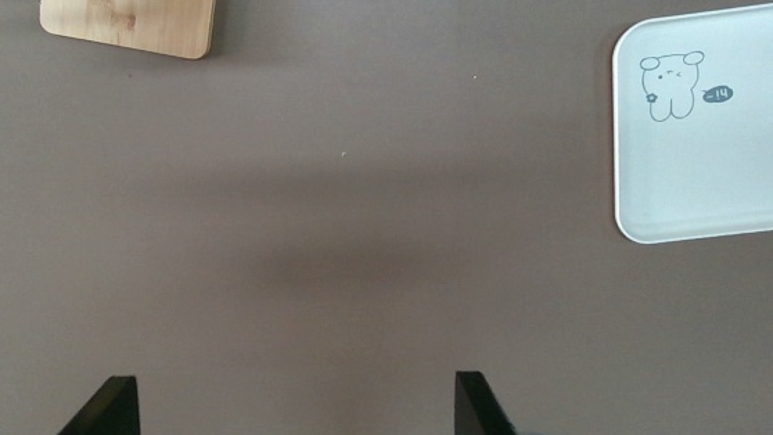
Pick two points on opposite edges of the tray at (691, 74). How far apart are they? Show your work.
Physical span ≈ 21.7 cm
Opposite edges: (692, 15), (696, 237)
Span in pixels = √((696 - 692)² + (237 - 15)²) = 222 px
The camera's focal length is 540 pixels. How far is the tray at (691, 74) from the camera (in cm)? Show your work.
Distance from the camera = focal length · physical span / span in pixels = 540 · 21.7 / 222 = 52.8 cm
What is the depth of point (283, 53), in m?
0.515
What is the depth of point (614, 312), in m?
0.563
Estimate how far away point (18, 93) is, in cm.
53.1
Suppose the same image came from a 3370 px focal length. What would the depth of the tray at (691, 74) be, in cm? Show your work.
Distance from the camera = focal length · physical span / span in pixels = 3370 · 21.7 / 222 = 329.4 cm
